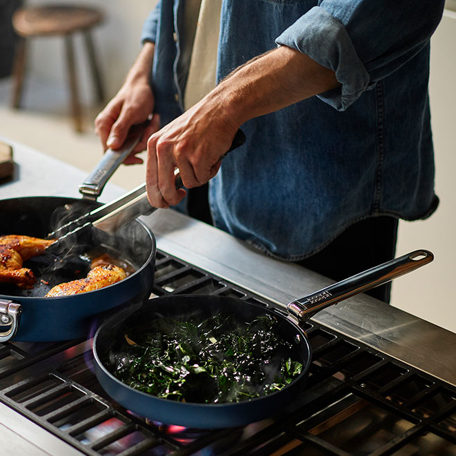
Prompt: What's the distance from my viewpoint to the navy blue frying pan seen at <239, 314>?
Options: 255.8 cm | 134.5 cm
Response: 134.5 cm

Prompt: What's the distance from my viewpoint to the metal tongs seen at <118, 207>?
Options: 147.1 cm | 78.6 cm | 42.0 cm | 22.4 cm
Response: 147.1 cm

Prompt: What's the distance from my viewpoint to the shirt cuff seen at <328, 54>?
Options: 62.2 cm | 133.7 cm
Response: 133.7 cm

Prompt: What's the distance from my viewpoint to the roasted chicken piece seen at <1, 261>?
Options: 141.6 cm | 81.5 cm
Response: 141.6 cm

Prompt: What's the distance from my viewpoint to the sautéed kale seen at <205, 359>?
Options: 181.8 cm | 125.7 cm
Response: 125.7 cm

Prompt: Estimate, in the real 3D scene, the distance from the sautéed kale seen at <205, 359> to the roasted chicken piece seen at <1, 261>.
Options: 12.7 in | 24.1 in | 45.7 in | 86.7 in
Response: 12.7 in

